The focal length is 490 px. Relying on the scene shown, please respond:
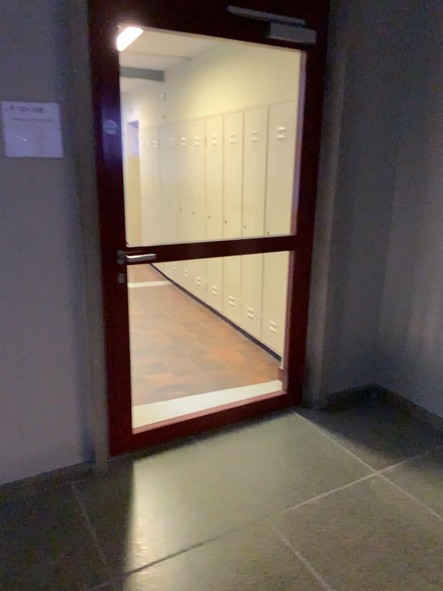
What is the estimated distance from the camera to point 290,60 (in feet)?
10.6

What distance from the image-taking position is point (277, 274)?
12.3 feet

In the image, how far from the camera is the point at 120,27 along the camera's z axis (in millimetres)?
2053

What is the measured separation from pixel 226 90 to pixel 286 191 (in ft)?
4.17

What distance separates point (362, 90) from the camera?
2.71m

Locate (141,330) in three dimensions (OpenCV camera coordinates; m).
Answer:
(-0.72, 0.37, 4.39)

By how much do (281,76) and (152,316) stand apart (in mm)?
2543

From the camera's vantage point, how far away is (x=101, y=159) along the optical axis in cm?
211

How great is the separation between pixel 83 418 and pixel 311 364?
1.39 m

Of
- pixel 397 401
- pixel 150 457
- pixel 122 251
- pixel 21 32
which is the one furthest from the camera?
pixel 397 401

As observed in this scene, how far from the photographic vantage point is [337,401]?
3113 millimetres

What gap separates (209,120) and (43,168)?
108 inches

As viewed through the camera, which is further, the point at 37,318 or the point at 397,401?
the point at 397,401

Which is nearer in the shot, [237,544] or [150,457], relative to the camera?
[237,544]

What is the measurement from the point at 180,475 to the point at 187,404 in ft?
2.42

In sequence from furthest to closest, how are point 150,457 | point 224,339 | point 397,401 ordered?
point 224,339
point 397,401
point 150,457

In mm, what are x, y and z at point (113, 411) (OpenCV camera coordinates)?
(-545, 618, 2479)

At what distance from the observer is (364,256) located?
2.99 m

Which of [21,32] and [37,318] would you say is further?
[37,318]

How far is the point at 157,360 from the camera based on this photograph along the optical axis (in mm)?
3730

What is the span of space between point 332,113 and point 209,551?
219 cm

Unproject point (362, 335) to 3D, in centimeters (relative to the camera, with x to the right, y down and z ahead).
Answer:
(92, 30, 316)

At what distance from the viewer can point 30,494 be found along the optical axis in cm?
223
